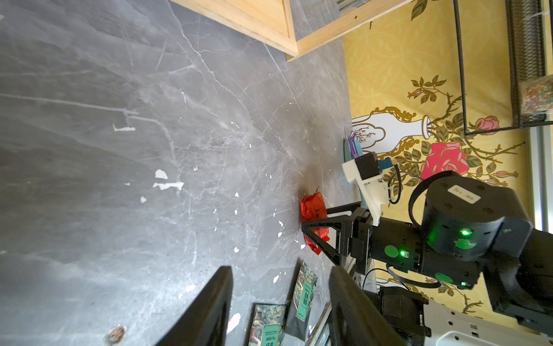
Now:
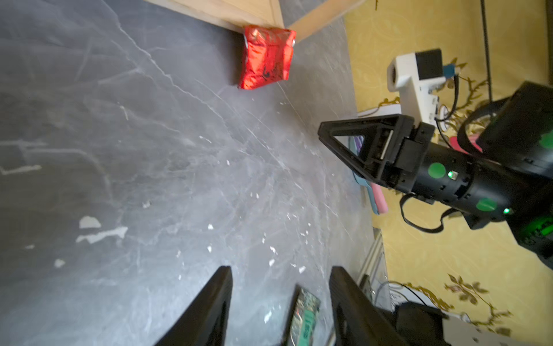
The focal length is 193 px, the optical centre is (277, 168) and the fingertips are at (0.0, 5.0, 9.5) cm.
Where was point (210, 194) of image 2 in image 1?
[237, 168]
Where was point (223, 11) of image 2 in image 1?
[253, 25]
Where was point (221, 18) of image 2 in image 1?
[252, 31]
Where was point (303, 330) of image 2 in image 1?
[303, 297]
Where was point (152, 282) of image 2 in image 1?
[197, 228]
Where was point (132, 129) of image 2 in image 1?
[188, 110]
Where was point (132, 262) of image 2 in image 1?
[185, 210]
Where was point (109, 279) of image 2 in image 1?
[171, 219]
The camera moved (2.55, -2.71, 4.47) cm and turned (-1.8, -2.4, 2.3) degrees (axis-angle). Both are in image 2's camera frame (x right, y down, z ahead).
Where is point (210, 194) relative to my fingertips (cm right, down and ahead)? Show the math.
Match in image 1: (237, 168)
Lens distortion: small
With the camera's turn undone = (237, 168) rotated by (1.8, 2.4, -2.3) degrees = (245, 163)
Shift in x = 245 - 210 = 35 px
Pixels from centre = 245 - 277 = -32 px
Depth = (focal length * move right - pixels from centre * move ahead) / shift = (193 * 2.55 - (-32) * 4.47) / 35 = (492.15 - (-143.04)) / 35 = 635.19 / 35 = 18.1 cm
Right of the camera = (x - centre x) * depth / focal length = (210 - 277) * 18.1 / 193 = -6.3 cm
Down from the camera = (y - centre y) * depth / focal length = (194 - 168) * 18.1 / 193 = 2.4 cm
From the fingertips = (right, down, depth) - fingertips = (-6.3, 2.4, 18.1) - (0.0, 5.0, 9.5) = (-6.3, -2.6, 8.6) cm
Would the fingertips close on that exact spot? no
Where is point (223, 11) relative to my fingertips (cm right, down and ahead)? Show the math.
Match in image 1: (253, 25)
Lens distortion: small
With the camera's turn undone = (253, 25) rotated by (1.8, 2.4, -2.3) degrees = (255, 17)
Shift in x = 255 - 223 = 32 px
Pixels from centre = 255 - 277 = -22 px
Depth = (focal length * move right - pixels from centre * move ahead) / shift = (193 * 2.55 - (-22) * 4.47) / 32 = (492.15 - (-98.34)) / 32 = 590.49 / 32 = 18.5 cm
Right of the camera: about -5.2 cm
Down from the camera: about -14.1 cm
From the fingertips = (right, down, depth) - fingertips = (-5.2, -14.1, 18.5) - (0.0, 5.0, 9.5) = (-5.2, -19.1, 9.0) cm
Would the fingertips close on that exact spot? no
